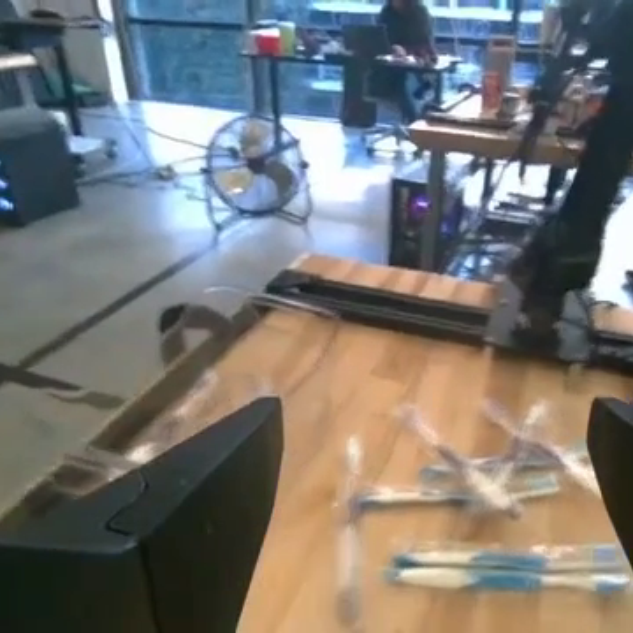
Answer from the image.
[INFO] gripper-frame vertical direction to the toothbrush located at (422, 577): down
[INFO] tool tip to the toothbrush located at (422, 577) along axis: 25 cm
